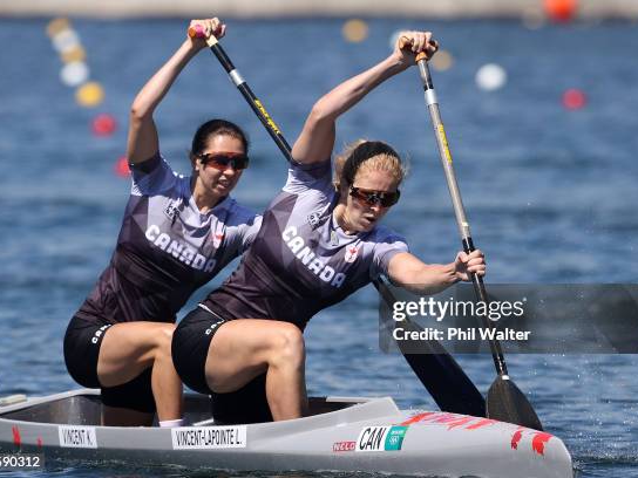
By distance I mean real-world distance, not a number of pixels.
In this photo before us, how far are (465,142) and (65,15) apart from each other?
150 ft

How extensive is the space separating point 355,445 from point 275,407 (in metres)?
0.46

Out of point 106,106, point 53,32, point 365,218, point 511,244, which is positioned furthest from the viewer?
point 53,32

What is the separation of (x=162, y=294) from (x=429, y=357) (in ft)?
4.88

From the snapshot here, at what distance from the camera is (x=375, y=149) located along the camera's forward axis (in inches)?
309

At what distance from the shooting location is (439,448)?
25.1ft

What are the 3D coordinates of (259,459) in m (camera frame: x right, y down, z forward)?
(-0.30, 1.11, 8.08)

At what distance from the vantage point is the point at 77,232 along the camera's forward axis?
60.8 feet

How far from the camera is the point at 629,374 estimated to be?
36.4ft

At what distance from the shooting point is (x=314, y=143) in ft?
25.7

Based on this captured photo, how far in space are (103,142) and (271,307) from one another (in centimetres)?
2187

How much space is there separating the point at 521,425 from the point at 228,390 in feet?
4.90

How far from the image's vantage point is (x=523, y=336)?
8.66m

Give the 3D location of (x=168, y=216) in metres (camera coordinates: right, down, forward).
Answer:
(-0.79, -0.12, 8.42)

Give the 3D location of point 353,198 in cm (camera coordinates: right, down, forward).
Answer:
(17, -20, 784)

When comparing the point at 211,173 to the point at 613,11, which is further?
the point at 613,11

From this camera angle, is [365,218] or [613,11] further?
[613,11]

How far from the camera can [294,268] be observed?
7.96 meters

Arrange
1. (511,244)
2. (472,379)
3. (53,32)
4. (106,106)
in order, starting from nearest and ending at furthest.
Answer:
(472,379)
(511,244)
(106,106)
(53,32)

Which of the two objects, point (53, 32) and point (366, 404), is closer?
point (366, 404)

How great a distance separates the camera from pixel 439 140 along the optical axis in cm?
846

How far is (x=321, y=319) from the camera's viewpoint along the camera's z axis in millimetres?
13633

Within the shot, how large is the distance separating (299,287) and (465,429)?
109cm
